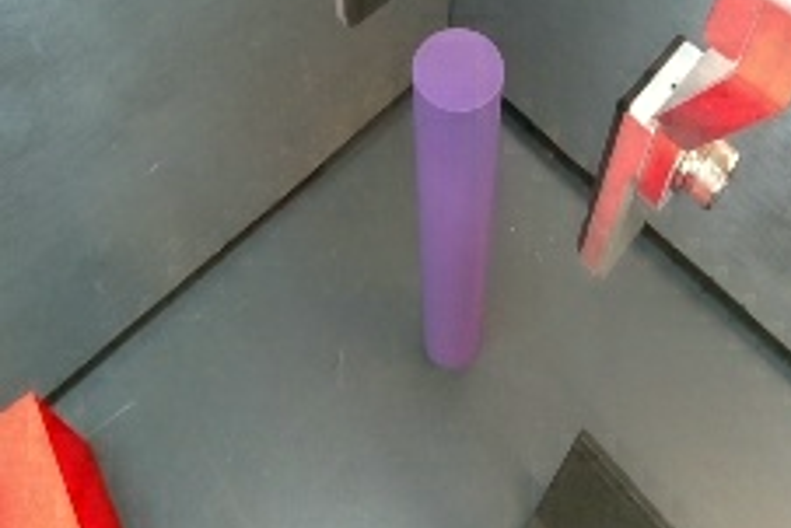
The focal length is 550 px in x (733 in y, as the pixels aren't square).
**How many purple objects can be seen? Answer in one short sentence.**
There is one purple object.

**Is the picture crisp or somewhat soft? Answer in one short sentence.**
The picture is somewhat soft, with little fine detail.

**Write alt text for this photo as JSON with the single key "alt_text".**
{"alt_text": "A tall cylinder standing on a dark grey floor near a corner, with red parts at the sides of the view"}

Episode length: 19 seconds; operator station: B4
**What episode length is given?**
19 seconds

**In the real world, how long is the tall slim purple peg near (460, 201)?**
14.9cm

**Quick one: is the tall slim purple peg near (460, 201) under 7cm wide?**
yes

